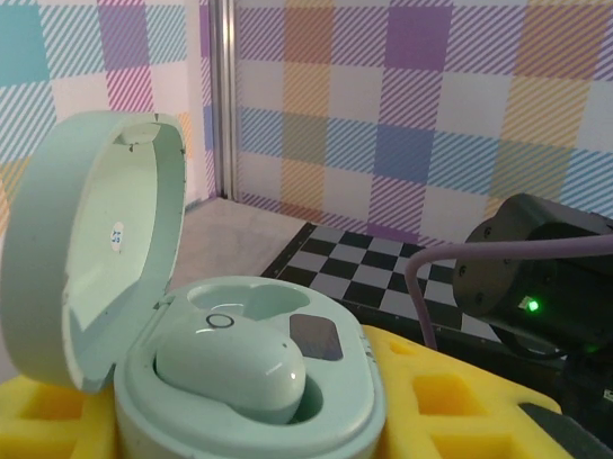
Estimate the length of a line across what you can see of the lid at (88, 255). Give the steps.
Physical span ≈ 3.7 cm
Opposite edges: (60, 385), (119, 113)
Span in the image = √((119 − 60)² + (385 − 113)²) = 278 px
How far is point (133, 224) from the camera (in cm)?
9.1
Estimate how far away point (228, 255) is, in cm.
64.6
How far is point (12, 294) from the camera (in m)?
0.05
